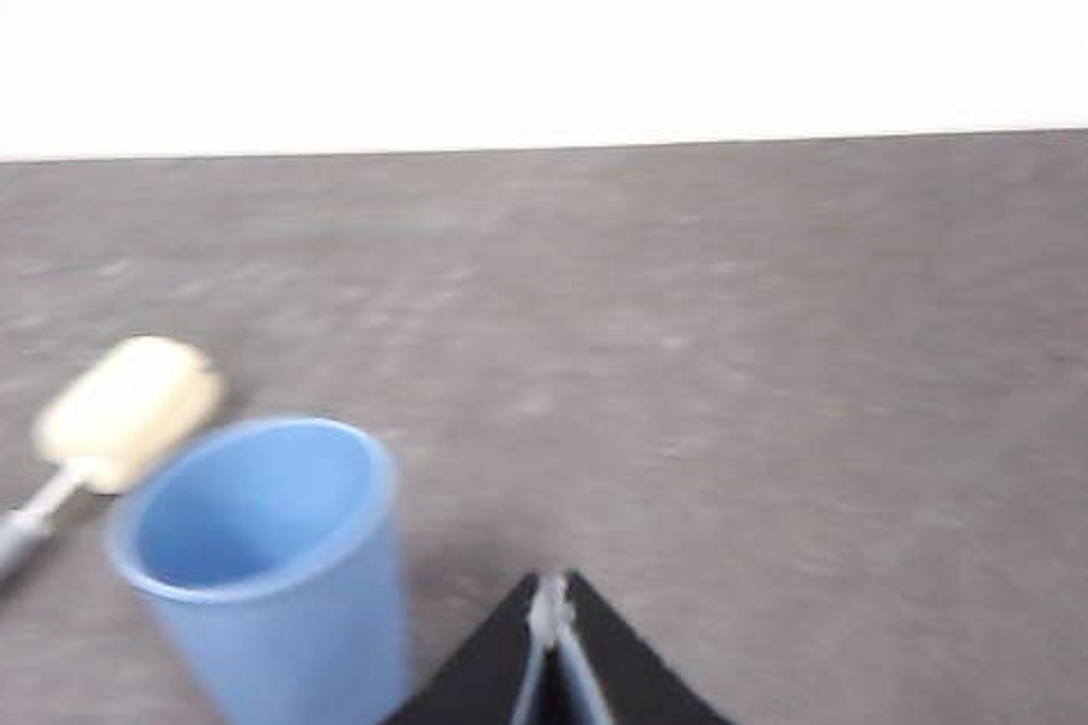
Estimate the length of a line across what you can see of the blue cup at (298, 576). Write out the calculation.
Real size ~ 7.4 cm
Edges: (184, 658), (391, 511)
Apparent size = sqrt((391 - 184)**2 + (658 - 511)**2) = 254 px
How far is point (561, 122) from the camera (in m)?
0.78
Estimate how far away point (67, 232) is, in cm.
76.6
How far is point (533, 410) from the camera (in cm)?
51.2
